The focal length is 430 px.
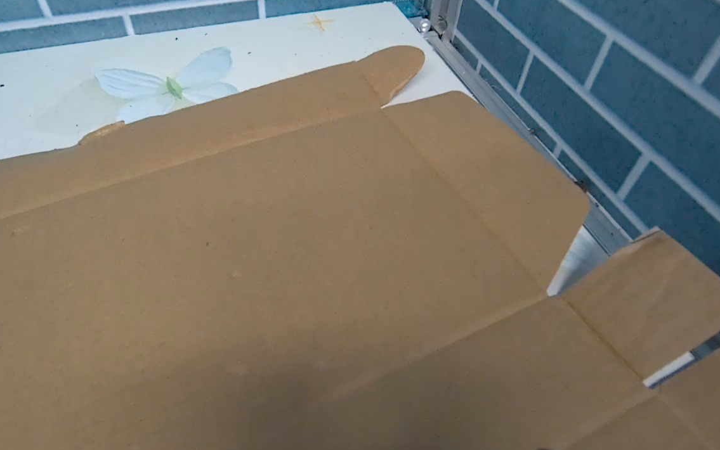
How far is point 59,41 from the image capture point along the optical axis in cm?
36.5

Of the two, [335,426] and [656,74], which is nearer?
[335,426]

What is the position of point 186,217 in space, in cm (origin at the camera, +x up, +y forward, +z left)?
(0.4, 22.9, 9.7)

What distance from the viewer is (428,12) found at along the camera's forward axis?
451 millimetres

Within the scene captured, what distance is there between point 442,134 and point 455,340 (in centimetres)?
14.0

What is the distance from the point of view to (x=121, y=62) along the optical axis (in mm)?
328

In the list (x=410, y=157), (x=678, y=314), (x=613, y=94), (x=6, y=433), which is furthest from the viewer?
(x=613, y=94)

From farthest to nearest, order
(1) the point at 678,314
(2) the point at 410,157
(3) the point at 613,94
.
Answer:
(3) the point at 613,94 → (2) the point at 410,157 → (1) the point at 678,314

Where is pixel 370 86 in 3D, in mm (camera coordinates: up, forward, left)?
(94, 320, -6)

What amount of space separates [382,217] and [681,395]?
146mm

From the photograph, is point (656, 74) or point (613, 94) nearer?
point (656, 74)

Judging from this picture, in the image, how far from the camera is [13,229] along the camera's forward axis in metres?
0.213

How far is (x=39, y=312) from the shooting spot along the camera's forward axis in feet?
0.606

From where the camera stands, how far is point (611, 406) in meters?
0.187

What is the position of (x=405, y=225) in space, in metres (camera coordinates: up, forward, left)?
(-0.001, 0.240, -0.023)

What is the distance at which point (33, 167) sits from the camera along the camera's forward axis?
24.6cm

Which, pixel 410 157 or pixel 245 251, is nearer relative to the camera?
pixel 245 251

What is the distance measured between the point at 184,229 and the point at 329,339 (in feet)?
0.324

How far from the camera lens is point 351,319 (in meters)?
0.200

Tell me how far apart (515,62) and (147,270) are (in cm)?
34.2

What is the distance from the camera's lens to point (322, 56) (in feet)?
1.155

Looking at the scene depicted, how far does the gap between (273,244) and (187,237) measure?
0.046 metres

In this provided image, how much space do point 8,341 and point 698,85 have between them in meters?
0.370
